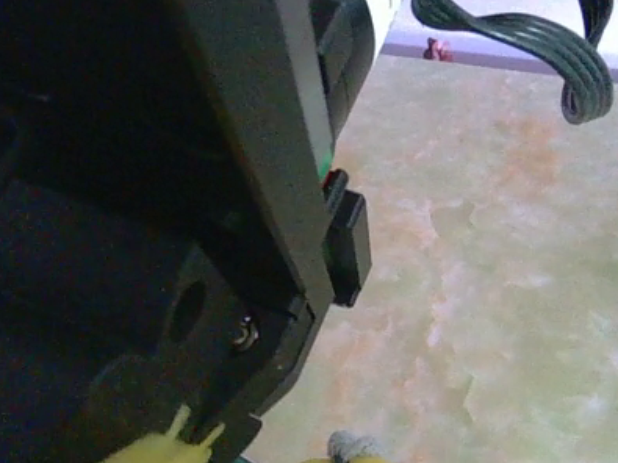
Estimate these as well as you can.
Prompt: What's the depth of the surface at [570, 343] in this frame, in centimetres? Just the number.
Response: 29.4

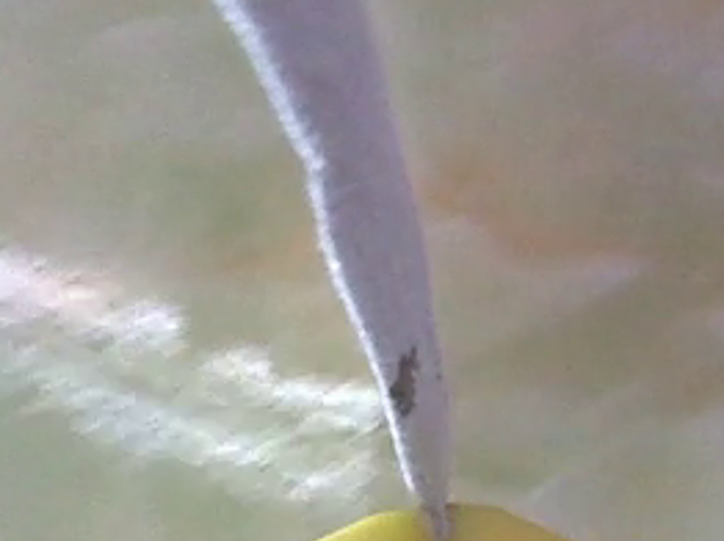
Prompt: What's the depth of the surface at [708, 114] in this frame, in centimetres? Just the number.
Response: 10.1

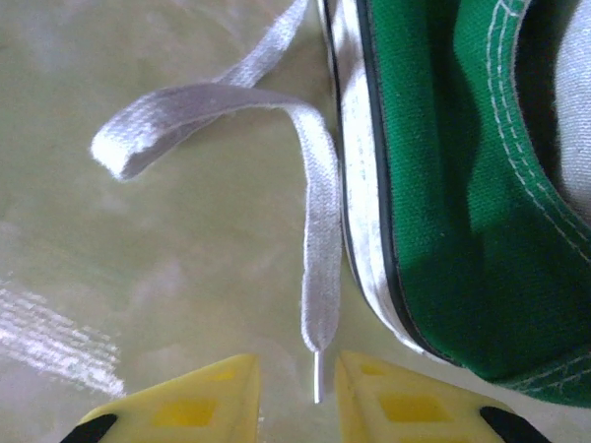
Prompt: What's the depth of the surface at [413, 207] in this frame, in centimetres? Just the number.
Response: 9.3

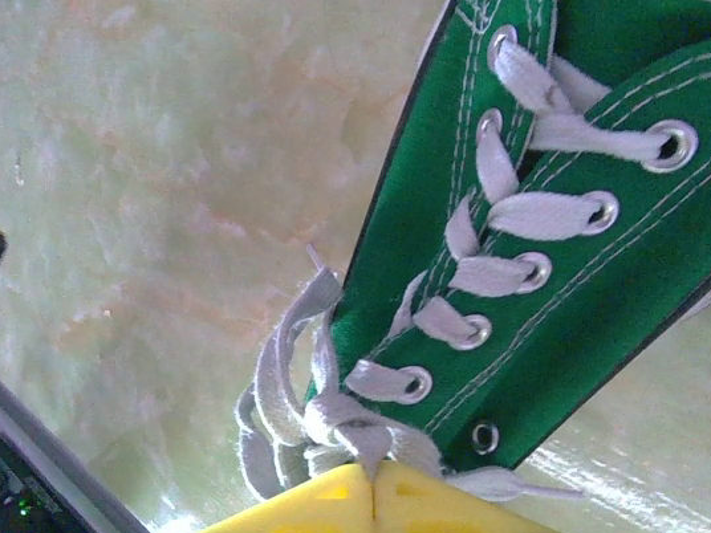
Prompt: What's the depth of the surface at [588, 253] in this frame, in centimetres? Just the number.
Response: 10.3

